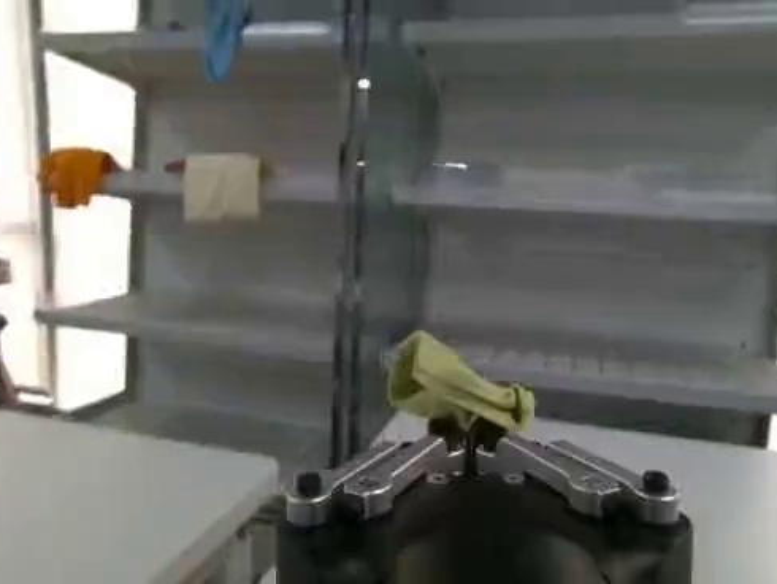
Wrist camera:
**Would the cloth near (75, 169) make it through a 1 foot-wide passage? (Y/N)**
Y

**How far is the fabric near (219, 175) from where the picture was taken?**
3.9 feet

